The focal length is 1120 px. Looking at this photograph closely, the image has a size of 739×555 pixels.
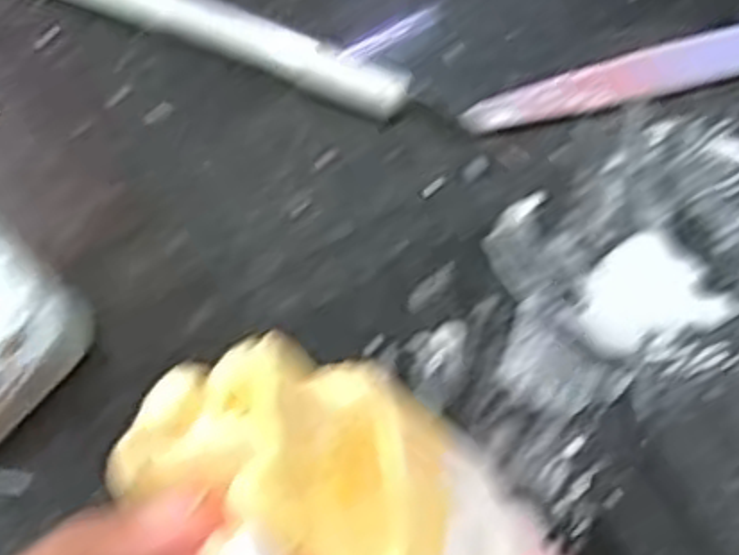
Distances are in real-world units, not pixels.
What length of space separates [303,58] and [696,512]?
0.370ft

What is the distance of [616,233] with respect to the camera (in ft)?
0.72

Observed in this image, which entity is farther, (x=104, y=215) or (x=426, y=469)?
(x=104, y=215)

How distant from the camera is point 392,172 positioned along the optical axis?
0.22 metres

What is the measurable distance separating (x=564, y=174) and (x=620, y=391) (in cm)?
4.3

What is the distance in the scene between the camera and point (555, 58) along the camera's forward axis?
22.7 centimetres

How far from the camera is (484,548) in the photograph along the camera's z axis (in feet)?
0.43

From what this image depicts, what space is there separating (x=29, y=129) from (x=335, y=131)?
2.39 inches

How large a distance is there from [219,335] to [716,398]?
9.4 cm

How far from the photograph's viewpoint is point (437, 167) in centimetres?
22.0

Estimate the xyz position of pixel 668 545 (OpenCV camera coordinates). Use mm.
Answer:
(54, 49, 209)

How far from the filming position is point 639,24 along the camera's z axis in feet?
0.75

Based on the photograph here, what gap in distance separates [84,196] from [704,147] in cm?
12.2

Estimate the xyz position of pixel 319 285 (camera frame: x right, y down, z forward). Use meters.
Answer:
(-0.010, 0.001, 0.215)

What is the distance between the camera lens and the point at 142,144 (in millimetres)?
220

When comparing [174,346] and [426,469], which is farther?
[174,346]

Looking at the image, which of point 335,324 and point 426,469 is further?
point 335,324

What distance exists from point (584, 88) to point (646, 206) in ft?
0.09

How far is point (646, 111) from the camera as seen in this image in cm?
22.4

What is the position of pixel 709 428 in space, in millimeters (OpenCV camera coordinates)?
(63, 28, 213)

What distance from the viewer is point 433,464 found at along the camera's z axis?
13.3cm
